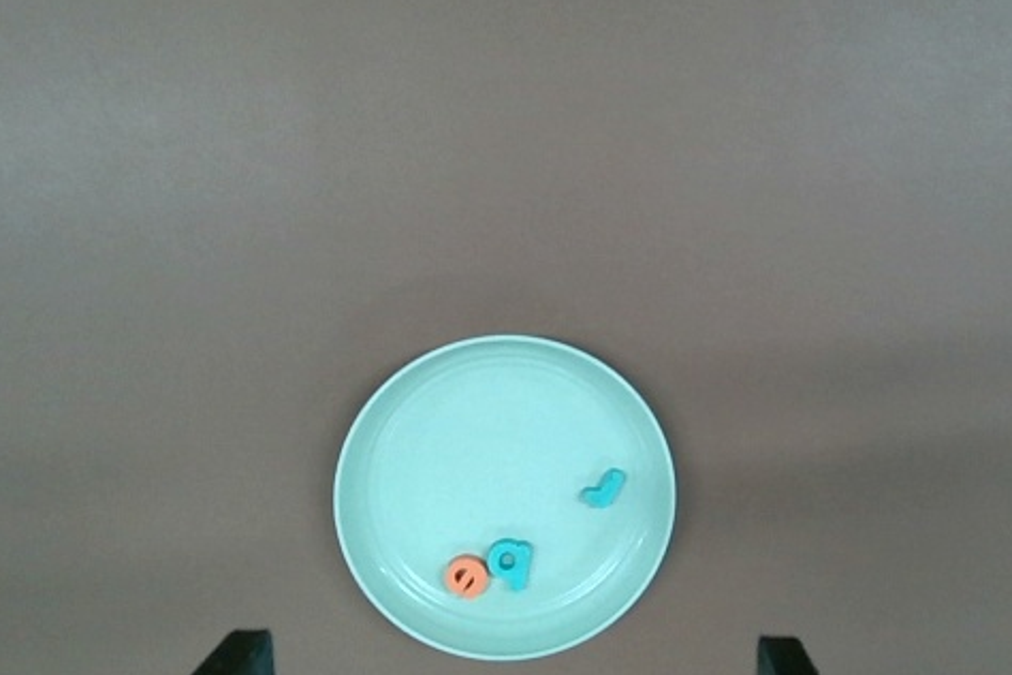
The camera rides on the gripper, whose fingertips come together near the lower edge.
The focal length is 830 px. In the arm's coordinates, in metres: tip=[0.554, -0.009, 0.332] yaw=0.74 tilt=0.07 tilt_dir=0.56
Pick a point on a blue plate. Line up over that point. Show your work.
Blue plate: at (502, 436)
Spot straight below the gripper: (515, 382)
Gap right in the picture ≈ -0.008 m
Gap up in the picture ≈ -0.033 m
Picture right, in the arm's axes = (cos(yaw), sin(yaw)) = (cos(0.74), sin(0.74)) = (0.738, 0.674)
Picture up, in the arm's axes = (-sin(yaw), cos(yaw)) = (-0.674, 0.738)
Move = gap right × picture right + gap up × picture up = -0.008 × (0.738, 0.674) + (-0.033) × (-0.674, 0.738) = (0.016, -0.030) m
Goal = tip + move = (0.554, -0.009) + (0.016, -0.030) = (0.570, -0.039) m
Distance to move = √(0.016² + (-0.030)²) = 0.034 m
Lined up before moving (within 0.02 m)? 0.034 ≥ 0.02, so no
